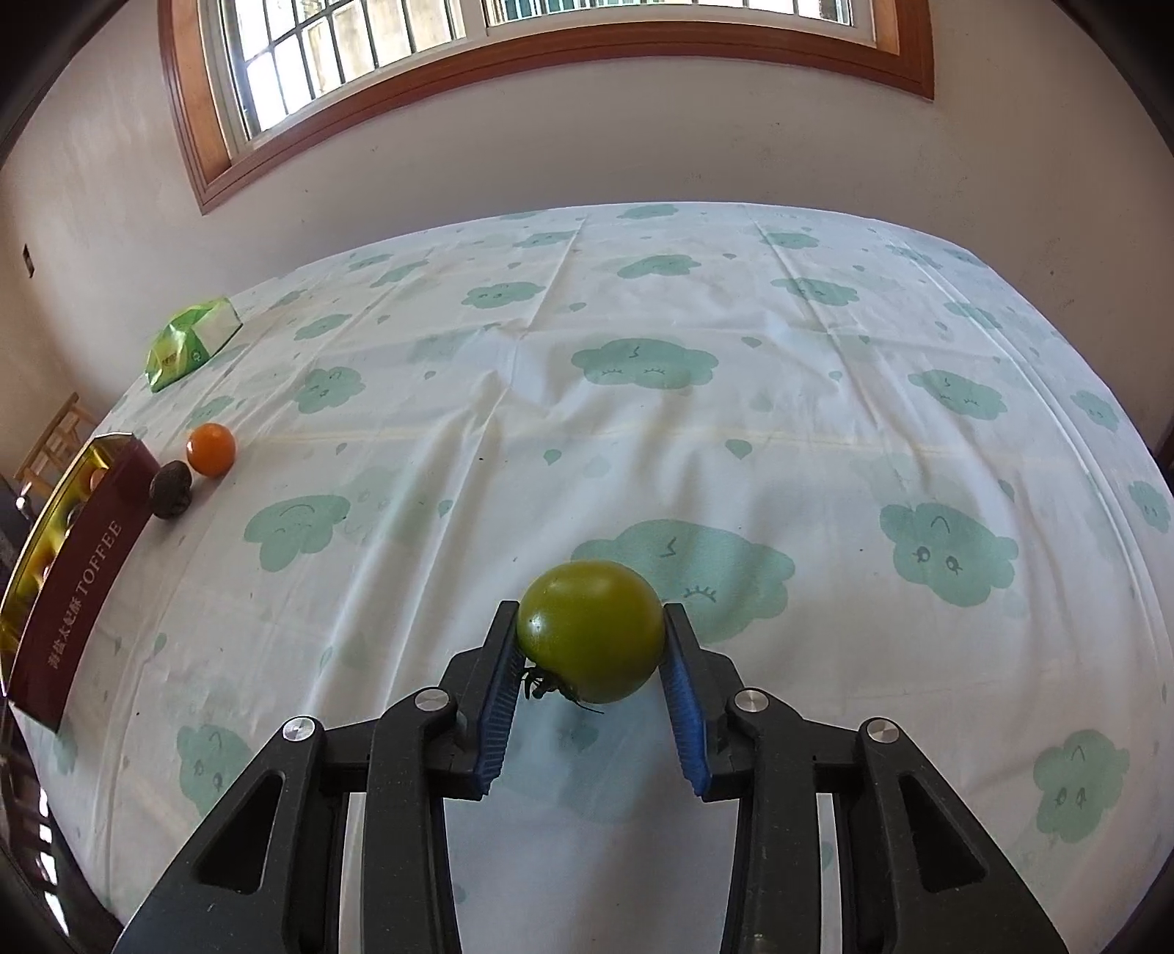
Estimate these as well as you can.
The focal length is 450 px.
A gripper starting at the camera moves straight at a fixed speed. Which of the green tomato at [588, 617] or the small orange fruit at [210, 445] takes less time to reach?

the green tomato

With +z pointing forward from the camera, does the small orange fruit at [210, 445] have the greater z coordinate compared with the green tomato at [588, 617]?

yes

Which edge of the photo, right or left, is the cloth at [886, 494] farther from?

left

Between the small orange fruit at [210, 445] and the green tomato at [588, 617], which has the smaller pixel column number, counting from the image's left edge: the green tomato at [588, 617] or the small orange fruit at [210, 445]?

the small orange fruit

